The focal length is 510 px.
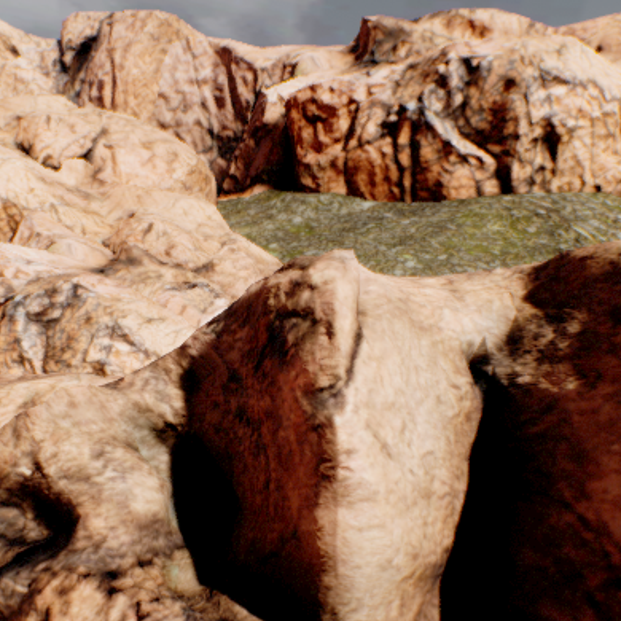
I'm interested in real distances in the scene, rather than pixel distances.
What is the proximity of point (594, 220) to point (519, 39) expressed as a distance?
2106cm

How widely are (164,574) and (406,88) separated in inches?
2345

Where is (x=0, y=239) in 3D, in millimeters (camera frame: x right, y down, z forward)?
(-24110, -5488, 37913)

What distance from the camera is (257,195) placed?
212 ft

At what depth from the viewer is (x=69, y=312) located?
23.3 metres

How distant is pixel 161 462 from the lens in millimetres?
4845

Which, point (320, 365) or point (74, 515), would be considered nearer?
point (320, 365)

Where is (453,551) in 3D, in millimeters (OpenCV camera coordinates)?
(1030, 1772, 3679)

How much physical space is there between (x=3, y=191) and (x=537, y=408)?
43.5 meters

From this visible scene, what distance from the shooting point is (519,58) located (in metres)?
53.8

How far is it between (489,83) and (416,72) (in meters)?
7.62

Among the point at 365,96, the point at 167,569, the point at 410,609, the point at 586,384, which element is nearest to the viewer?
the point at 410,609

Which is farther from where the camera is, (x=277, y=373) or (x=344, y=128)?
(x=344, y=128)

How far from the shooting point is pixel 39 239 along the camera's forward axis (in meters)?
36.6

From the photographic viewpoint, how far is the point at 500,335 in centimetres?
465

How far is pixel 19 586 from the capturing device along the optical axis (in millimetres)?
3559

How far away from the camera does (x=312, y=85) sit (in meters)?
60.5

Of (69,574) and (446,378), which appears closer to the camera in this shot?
(69,574)

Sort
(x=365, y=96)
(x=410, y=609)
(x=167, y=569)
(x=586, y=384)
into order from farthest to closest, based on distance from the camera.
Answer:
(x=365, y=96)
(x=167, y=569)
(x=586, y=384)
(x=410, y=609)

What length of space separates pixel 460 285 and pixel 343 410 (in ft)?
7.77

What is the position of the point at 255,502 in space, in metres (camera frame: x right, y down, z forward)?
(-0.47, 1.63, 4.11)

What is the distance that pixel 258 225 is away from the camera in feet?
178

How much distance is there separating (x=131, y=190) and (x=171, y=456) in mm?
49947
